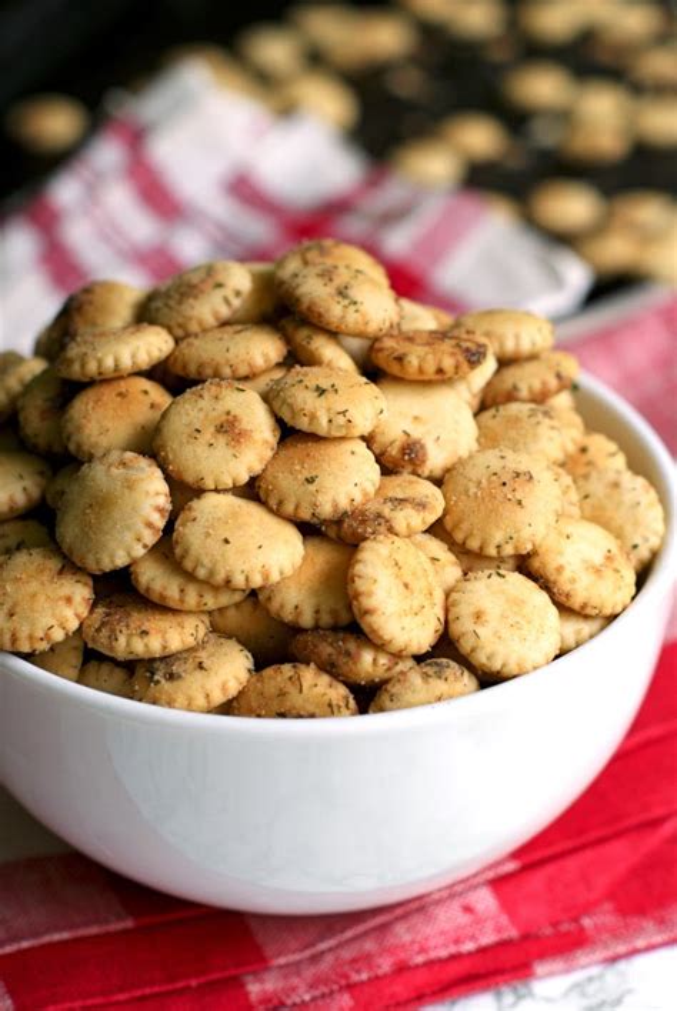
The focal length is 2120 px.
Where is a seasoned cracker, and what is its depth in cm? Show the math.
Location: (234, 543)
Edges: (174, 529), (302, 557)
Span in the image = sqrt((302 - 174)^2 + (557 - 529)^2) = 131 px
Physical span: about 2.3 cm
Distance from the camera = focal length * physical span / span in the image = 2120 * 2.3 / 131 = 37.2 cm
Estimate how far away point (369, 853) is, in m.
0.38
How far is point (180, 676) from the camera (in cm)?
37.0
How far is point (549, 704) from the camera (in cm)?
37.9
